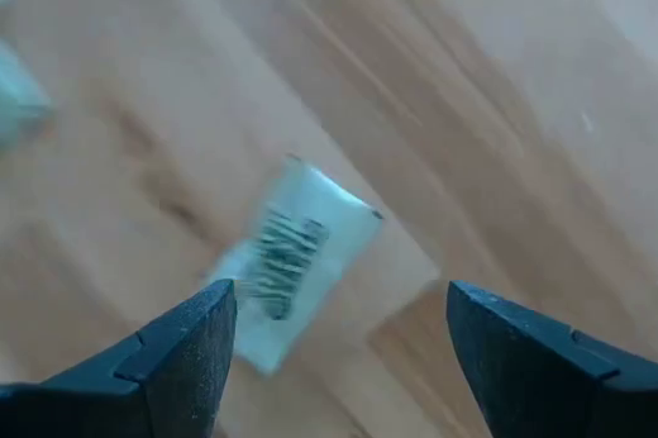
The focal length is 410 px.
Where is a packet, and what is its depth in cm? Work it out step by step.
Location: (291, 260)
Edge pixels: (243, 237), (327, 296)
Apparent size = sqrt((327 - 243)^2 + (296 - 237)^2) = 103 px
Physical size: about 3.2 cm
Distance = focal length * physical size / apparent size = 410 * 3.2 / 103 = 12.7 cm
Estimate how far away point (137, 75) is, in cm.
13.2
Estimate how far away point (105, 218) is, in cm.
13.3
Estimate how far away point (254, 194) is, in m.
0.130
